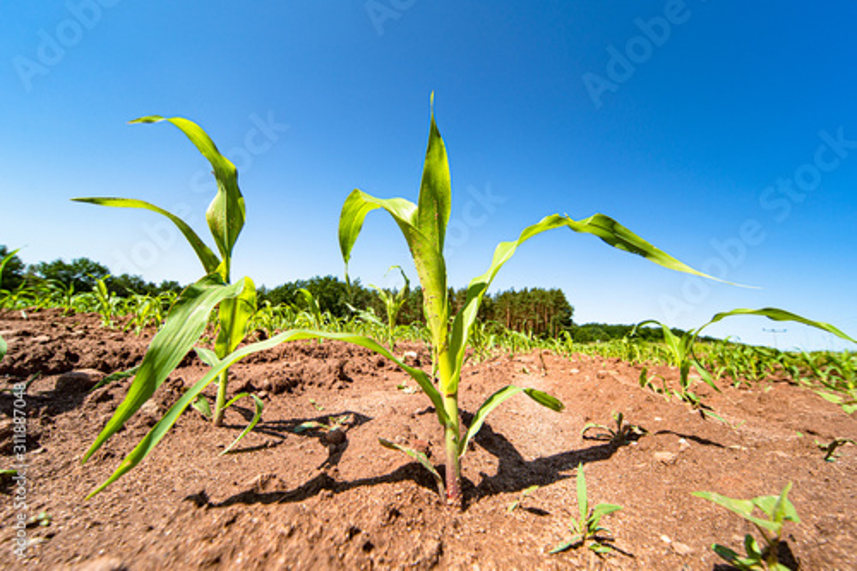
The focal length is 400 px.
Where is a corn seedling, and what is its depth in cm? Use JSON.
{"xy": [439, 306], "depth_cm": 29.2}
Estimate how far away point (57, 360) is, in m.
0.40
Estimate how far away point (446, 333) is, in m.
0.29
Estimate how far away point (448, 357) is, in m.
0.29
